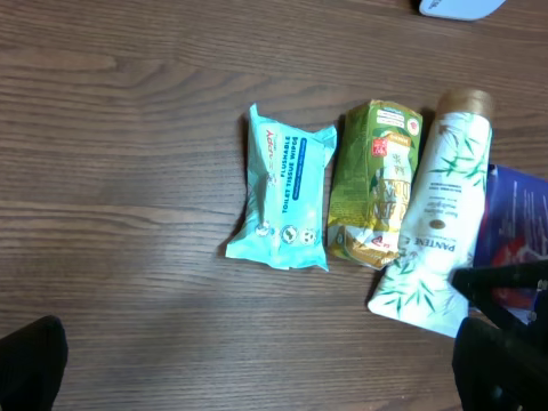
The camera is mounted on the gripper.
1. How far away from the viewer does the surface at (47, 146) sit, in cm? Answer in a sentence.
Looking through the camera, the surface at (47, 146) is about 27.2cm away.
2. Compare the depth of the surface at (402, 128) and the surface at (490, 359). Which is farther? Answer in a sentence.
Of the surface at (402, 128) and the surface at (490, 359), the one with the larger depth is the surface at (402, 128).
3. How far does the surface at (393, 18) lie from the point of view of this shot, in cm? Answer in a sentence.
The surface at (393, 18) is at a depth of 38.2cm.
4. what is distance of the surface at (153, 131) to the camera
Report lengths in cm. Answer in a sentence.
From where the picture was taken, the surface at (153, 131) is about 29.7cm away.
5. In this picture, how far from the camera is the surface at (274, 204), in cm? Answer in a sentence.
Relative to the camera, the surface at (274, 204) sits at a depth of 28.4cm.
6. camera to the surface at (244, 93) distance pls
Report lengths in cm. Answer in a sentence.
Looking through the camera, the surface at (244, 93) is about 32.4cm away.
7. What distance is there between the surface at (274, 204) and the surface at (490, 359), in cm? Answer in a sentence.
The estimated distance from the surface at (490, 359) to the surface at (274, 204) is 21.1cm.
